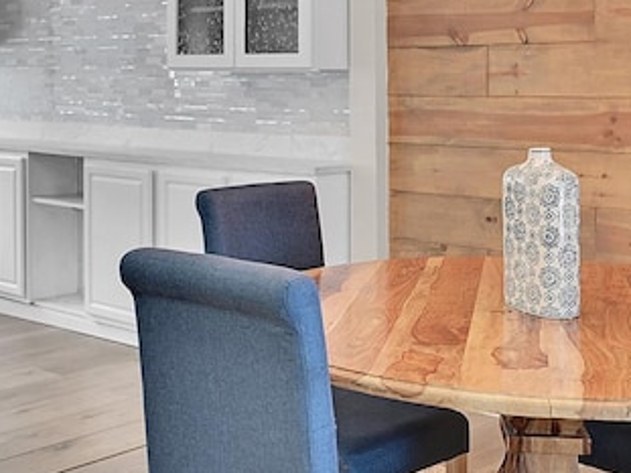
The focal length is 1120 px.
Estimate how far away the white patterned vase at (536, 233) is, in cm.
211.9
